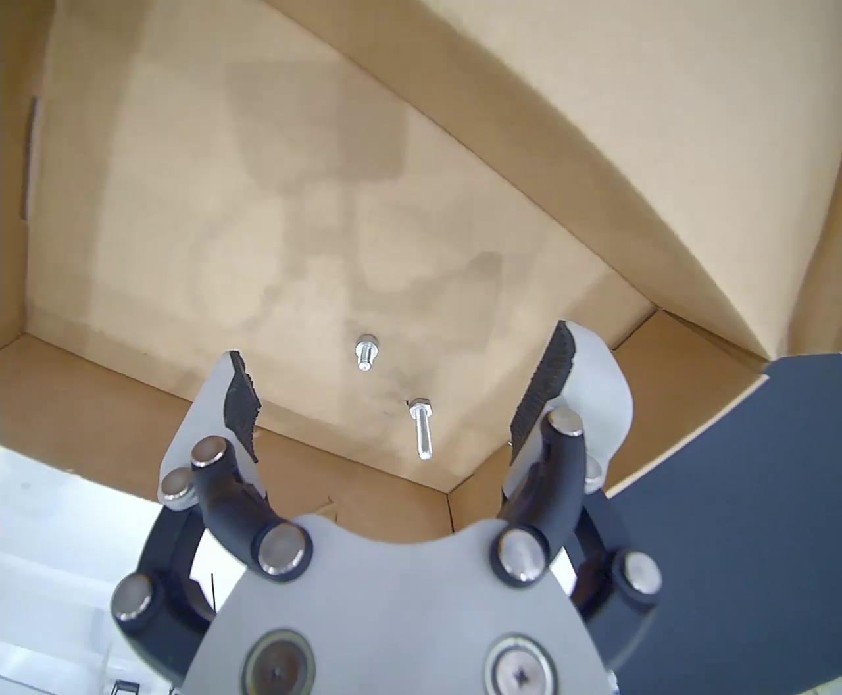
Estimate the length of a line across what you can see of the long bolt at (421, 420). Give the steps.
Real size ≈ 3.7 cm
Endpoints: (417, 399), (430, 458)
Size in the image = √((430 − 417)² + (458 − 399)²) = 60 px
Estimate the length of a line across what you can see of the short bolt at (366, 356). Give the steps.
Real size ≈ 2.1 cm
Endpoints: (366, 335), (366, 371)
Size in the image = 371 − 335 = 36 px
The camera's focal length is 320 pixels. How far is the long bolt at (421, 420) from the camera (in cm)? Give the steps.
Depth = focal length × real size / size in the image = 320 × 3.7 / 60 = 19.7 cm
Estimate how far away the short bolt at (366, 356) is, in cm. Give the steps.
Depth = focal length × real size / size in the image = 320 × 2.1 / 36 = 18.7 cm
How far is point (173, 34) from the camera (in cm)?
10.8
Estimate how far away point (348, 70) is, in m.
0.117
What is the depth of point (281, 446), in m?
0.212
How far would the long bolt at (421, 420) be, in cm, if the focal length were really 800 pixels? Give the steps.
Depth = focal length × real size / size in the image = 800 × 3.7 / 60 = 49.3 cm
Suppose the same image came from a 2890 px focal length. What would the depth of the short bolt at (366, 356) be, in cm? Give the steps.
Depth = focal length × real size / size in the image = 2890 × 2.1 / 36 = 168.6 cm
